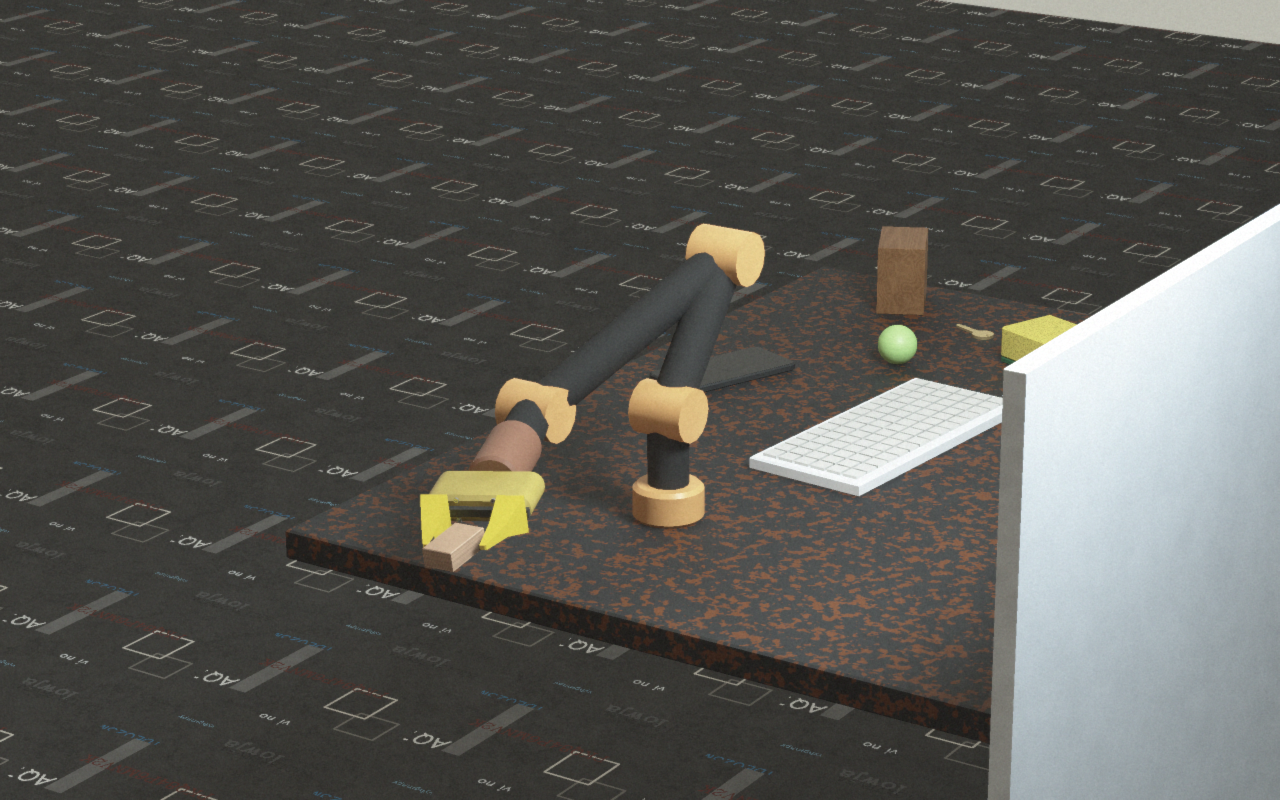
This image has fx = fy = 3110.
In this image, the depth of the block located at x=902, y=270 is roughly 3.53 m.
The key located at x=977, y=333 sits 3.47 m from the camera.
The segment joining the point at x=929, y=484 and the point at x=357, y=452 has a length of 2.14 m.
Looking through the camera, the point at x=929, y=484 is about 3.04 m away.
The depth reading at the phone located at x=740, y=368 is 3.35 m.
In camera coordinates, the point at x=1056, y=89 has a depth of 7.35 m.
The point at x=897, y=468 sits 3.05 m from the camera.
